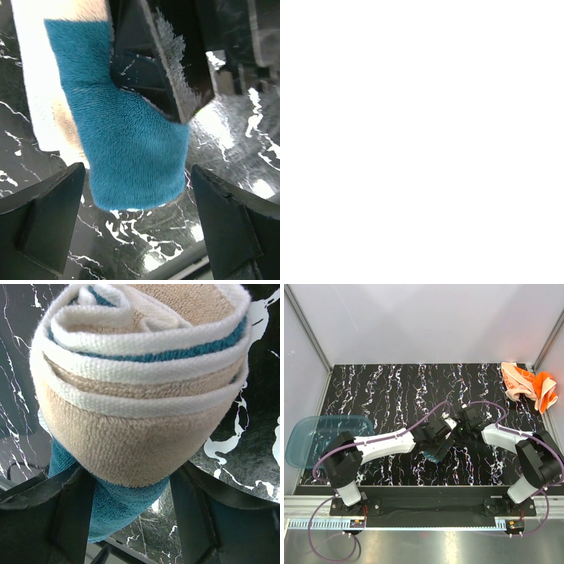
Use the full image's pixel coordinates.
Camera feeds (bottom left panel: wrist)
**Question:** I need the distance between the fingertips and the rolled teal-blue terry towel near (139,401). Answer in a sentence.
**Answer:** The distance separating the rolled teal-blue terry towel near (139,401) from the fingertips is 0.089 meters.

